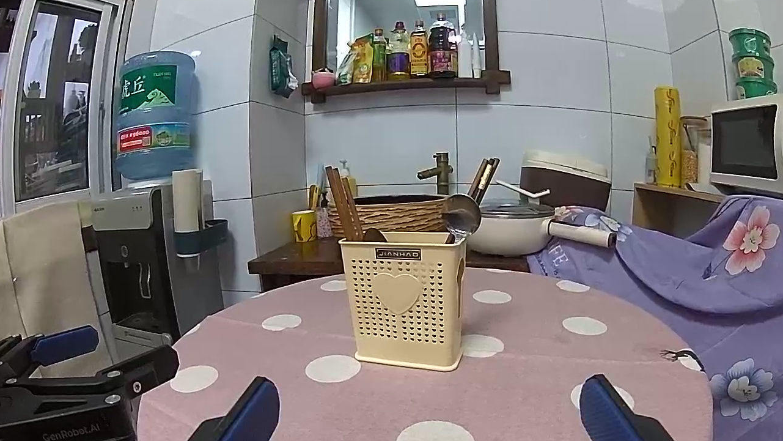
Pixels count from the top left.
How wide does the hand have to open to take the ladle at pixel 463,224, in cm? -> It's about 4.3 centimeters across.
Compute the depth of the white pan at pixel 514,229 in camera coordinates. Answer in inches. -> Maybe 36.7 inches.
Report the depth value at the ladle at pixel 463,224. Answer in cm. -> 41.7 centimeters, roughly.
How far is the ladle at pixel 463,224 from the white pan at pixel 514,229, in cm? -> The distance is about 54.9 centimeters.
